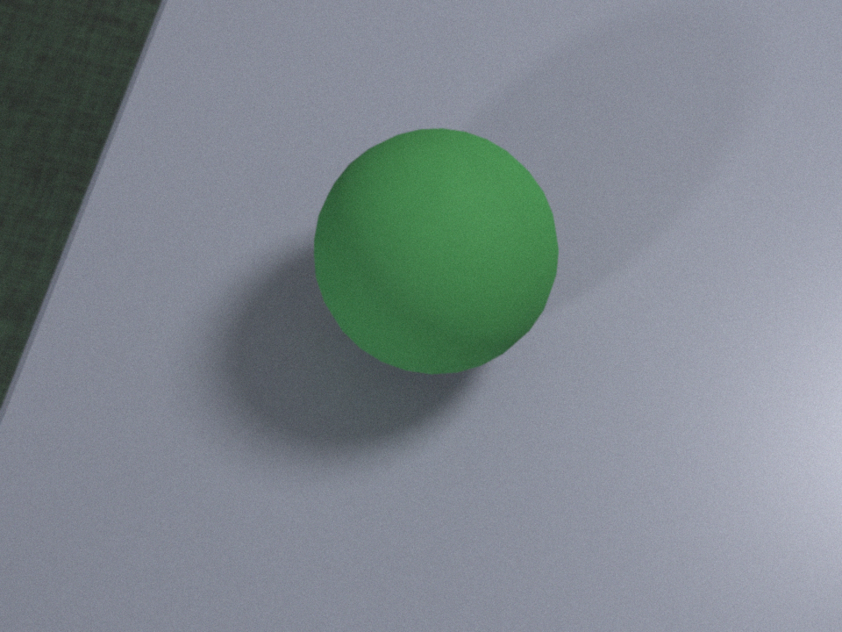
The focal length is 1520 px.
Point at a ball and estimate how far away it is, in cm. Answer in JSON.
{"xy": [436, 251], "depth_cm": 32.5}
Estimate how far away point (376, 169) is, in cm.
33.6
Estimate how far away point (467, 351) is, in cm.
33.9
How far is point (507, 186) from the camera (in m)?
0.334
